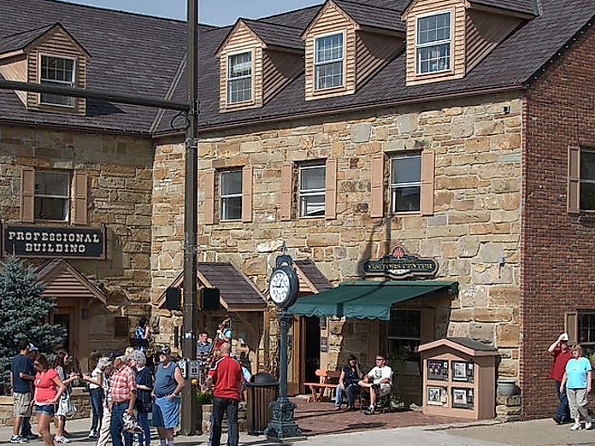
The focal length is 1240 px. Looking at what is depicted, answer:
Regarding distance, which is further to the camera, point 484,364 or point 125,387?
point 484,364

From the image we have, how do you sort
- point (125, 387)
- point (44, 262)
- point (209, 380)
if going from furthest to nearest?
point (44, 262), point (209, 380), point (125, 387)

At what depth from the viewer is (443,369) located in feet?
82.8

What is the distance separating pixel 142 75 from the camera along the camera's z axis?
113 feet

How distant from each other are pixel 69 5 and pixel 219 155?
8245 millimetres

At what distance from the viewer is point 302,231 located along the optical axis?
29143mm

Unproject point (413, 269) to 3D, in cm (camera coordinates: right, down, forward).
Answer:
(247, 100, 2644)

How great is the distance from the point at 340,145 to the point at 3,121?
810 centimetres

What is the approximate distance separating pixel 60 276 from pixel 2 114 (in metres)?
4.13

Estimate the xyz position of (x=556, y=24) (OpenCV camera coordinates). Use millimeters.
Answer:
(5516, -4222, 26574)

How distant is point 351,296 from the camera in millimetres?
26476

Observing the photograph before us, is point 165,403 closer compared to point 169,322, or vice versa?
point 165,403

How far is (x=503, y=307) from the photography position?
2483 centimetres

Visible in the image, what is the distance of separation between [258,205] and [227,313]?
108 inches

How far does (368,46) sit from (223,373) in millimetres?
11856

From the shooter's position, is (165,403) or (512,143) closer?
(165,403)

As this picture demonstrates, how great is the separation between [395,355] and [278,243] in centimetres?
425

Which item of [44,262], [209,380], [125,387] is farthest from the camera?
[44,262]

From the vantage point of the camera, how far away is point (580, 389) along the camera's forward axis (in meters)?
23.3

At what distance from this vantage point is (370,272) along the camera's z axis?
27.3m

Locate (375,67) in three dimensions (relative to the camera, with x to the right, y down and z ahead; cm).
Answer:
(182, -361, 2901)

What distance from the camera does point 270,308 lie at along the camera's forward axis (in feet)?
98.0

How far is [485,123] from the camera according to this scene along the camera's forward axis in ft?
83.1
